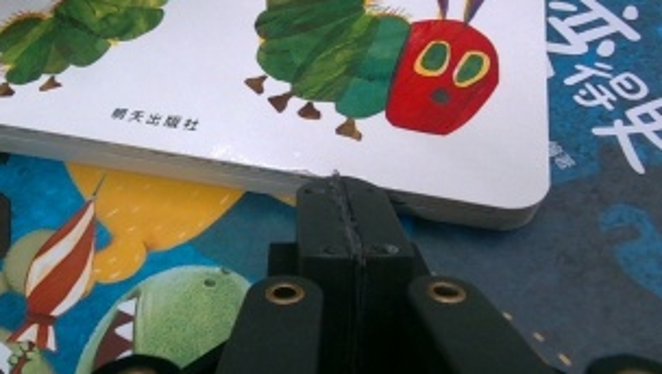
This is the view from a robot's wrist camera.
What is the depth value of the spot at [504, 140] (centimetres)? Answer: 11.5 centimetres
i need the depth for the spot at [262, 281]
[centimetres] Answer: 6.9 centimetres
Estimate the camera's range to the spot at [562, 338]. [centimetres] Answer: 10.0 centimetres
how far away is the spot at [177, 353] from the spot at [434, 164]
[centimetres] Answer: 7.2 centimetres
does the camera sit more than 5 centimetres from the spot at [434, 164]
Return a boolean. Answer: True
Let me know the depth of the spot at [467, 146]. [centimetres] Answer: 11.4 centimetres
